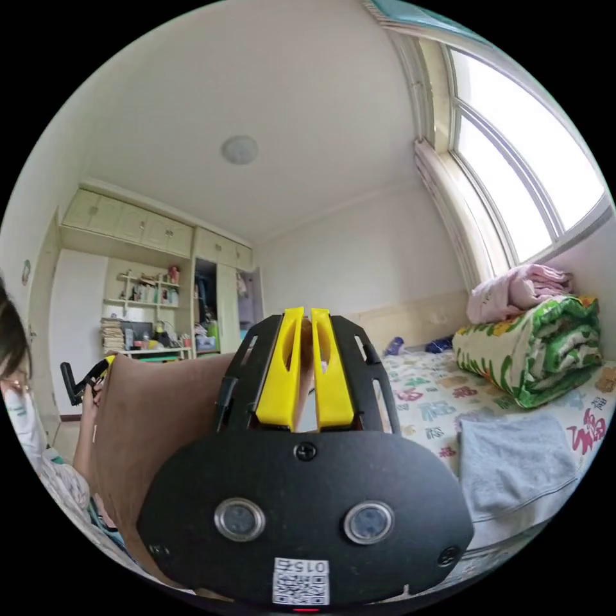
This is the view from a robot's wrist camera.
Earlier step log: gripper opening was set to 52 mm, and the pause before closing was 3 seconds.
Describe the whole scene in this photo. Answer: This is a fisheye view of a bedroom, with a black and yellow gripper in the foreground. A bed with a patterned sheet and some bedding sits beside a bright window on the right. Pale cupboards and shelves stand along the far left, and part of a person is visible at the left edge.
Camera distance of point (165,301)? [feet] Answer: The camera is 9.5 ft from point (165,301).
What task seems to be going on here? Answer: Probably tidying or folding clothes on a bed
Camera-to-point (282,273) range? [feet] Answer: About 13.5 ft from the camera.
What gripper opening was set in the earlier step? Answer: 52 mm
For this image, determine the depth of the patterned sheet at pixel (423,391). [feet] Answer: The patterned sheet at pixel (423,391) sits about 3.0 ft away.
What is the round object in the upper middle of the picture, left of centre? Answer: It is a round light fixture on the ceiling.
